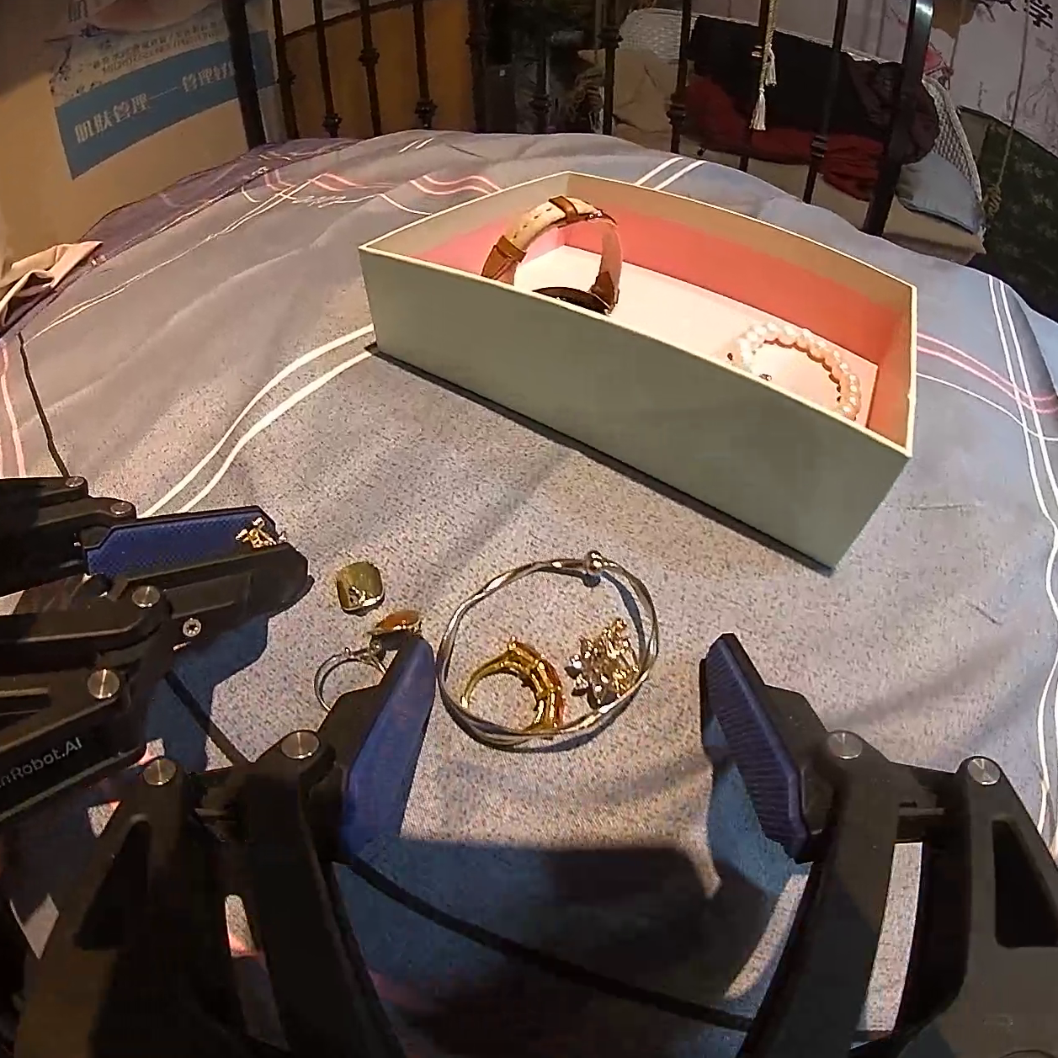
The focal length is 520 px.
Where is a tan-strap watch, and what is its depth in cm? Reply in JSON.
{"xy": [560, 212], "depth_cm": 17.9}
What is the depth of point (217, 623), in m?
0.098
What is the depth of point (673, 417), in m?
0.143
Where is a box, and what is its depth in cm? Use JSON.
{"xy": [640, 383], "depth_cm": 14.1}
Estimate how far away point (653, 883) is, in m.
0.086
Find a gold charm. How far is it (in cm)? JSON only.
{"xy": [603, 668], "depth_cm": 11.8}
